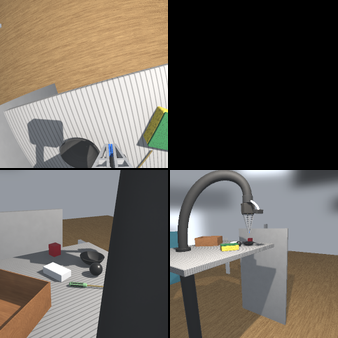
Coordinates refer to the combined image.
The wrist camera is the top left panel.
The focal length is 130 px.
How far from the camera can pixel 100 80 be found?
1165mm

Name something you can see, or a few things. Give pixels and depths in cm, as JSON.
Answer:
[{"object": "screwdriver", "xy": [143, 162], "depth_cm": 22.2}, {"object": "bowl", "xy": [79, 152], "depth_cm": 24.7}]

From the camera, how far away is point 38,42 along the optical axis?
1219mm

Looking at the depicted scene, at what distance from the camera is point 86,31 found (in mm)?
1121

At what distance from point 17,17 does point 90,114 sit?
1551 mm

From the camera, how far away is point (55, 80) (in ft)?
4.08

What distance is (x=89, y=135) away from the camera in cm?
24.0

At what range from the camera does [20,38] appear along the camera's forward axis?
4.106ft

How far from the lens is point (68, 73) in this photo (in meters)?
1.21

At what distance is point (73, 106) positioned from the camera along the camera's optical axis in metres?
0.24

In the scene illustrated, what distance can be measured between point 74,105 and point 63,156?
0.379 ft

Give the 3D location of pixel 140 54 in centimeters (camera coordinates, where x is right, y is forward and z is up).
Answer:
(52.2, 106.3, 28.4)

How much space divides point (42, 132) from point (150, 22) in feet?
4.12

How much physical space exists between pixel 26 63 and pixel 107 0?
41.74 inches

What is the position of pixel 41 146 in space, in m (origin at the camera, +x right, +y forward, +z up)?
(-0.108, 0.268, -0.149)
